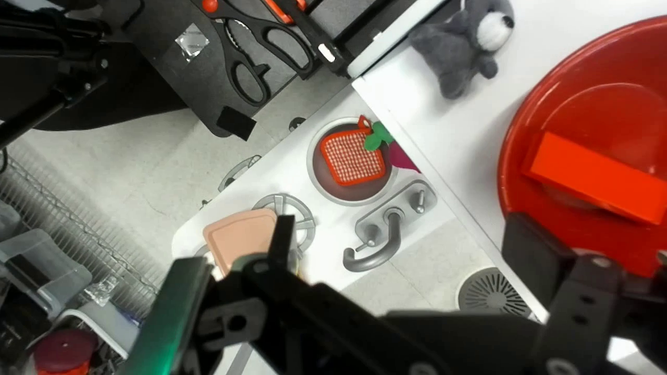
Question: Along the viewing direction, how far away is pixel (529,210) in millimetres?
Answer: 257

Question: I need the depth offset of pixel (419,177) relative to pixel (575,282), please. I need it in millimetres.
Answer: 562

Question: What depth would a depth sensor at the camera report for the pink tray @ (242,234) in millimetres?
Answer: 736

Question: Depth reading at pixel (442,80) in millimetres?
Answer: 242

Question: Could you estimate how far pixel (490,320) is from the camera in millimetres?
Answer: 94

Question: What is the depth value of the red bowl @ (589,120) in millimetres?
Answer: 257

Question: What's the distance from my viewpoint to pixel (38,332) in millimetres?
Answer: 1028

